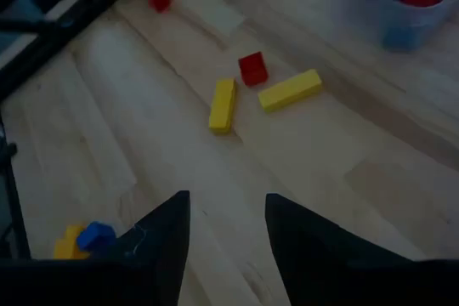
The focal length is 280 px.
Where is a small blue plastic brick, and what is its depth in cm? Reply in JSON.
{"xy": [97, 237], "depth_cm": 32.6}
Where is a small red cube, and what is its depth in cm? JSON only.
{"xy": [254, 72], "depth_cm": 34.5}
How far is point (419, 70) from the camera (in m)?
0.29
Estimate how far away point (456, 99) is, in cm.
26.7
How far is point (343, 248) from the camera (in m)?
0.06
